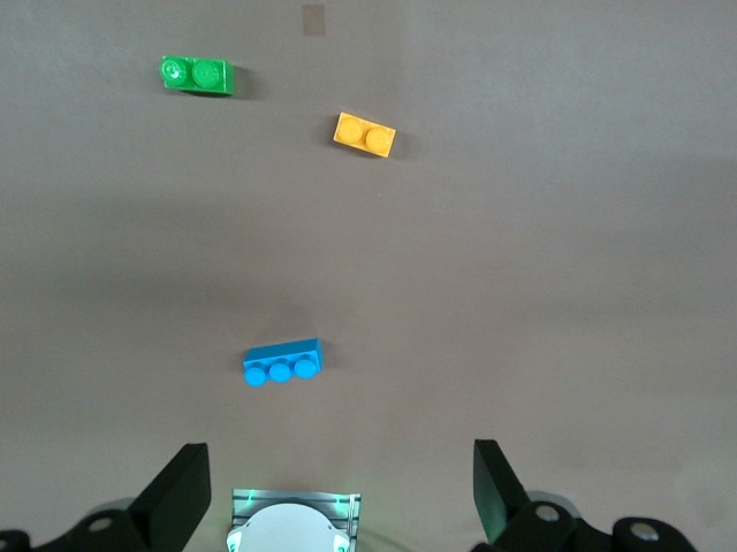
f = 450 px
(1) Which side of the image, right or left, is nearer to the green brick at 196,76?
Solution: left
(2) Seen from the camera, in which direction would pushing the green brick at 196,76 sideways first bring it nearer to the yellow block at 365,133: right or left?
Solution: right
